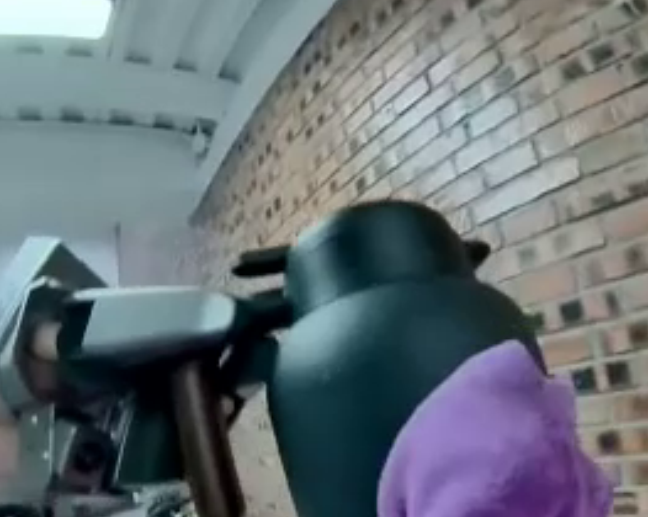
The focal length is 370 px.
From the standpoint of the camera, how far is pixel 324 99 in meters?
1.237

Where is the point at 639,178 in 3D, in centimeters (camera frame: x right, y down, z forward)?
(47.4, -16.0, 45.7)

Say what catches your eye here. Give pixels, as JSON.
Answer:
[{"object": "soft purple cloth", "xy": [481, 473]}]

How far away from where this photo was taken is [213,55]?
1.942m

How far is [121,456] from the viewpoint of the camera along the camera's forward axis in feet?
0.597

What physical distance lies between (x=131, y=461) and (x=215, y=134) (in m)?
2.161

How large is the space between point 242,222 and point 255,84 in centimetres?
61.1

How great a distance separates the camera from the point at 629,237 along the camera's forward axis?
46.3 cm

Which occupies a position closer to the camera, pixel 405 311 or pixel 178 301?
pixel 405 311

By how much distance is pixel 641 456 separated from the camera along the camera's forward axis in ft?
1.285

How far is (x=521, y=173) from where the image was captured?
64.4 cm

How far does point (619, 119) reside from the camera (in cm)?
48.9

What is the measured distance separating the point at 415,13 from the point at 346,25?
31.5 cm

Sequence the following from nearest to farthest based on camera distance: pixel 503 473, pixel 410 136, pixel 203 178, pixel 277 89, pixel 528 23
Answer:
pixel 503 473
pixel 528 23
pixel 410 136
pixel 277 89
pixel 203 178

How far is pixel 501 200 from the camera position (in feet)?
2.220

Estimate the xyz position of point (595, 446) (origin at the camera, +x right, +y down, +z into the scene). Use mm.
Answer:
(459, 316, 464)

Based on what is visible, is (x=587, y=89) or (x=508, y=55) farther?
(x=508, y=55)

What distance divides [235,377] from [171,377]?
0.032 m
